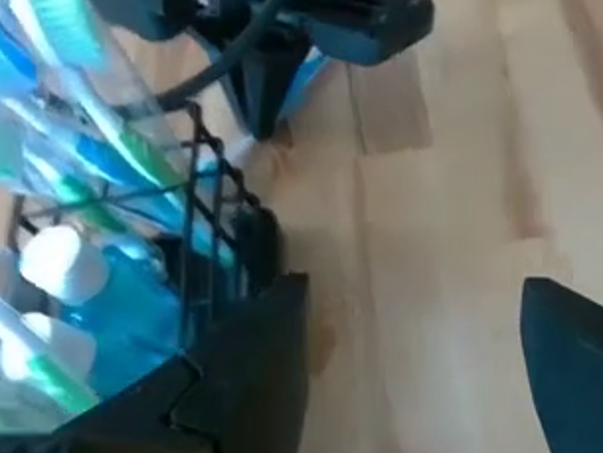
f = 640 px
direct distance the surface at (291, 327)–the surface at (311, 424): 20.5 cm.
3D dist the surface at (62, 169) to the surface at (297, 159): 16.1 cm.
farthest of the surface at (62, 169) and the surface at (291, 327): The surface at (62, 169).
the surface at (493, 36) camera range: 36.4 cm.
